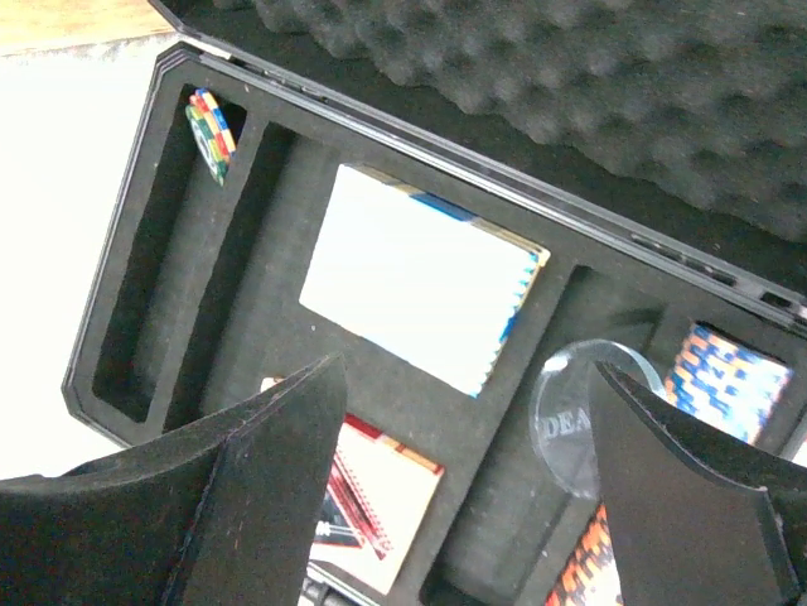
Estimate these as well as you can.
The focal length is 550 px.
Input: Give the horizontal offset in the image from the fingertips to the case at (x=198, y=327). Give it in cm. Format: JSON Count right as positive.
Output: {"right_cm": -13.9}
Input: Would a 21 centimetres advance of the TCP along its approach vector fall short of the case? Format: JSON
Output: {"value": false}
